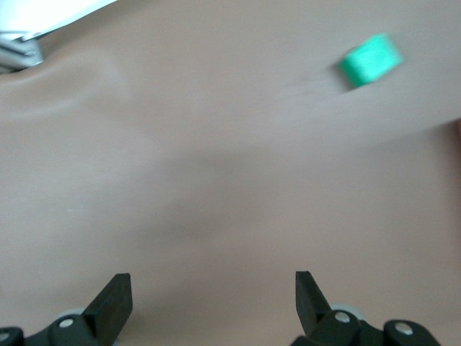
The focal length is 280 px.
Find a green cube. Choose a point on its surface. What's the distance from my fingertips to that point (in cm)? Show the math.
Where the fingertips would meet: at (213, 275), depth ≈ 16.4 cm
Green cube: at (377, 55), depth ≈ 37.5 cm
Forward = object depth - fingertip depth = 37.5 - 16.4 = 21.1 cm
Right of the fingertips ≈ 20.7 cm
Down from the fingertips ≈ -22.0 cm
Straight-line distance = √(forward² + right² + down²) = √(21.1² + 20.7² + (-22.0)²) = 36.8 cm
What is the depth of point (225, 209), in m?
0.479
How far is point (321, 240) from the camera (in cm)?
47.4
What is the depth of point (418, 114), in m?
0.430
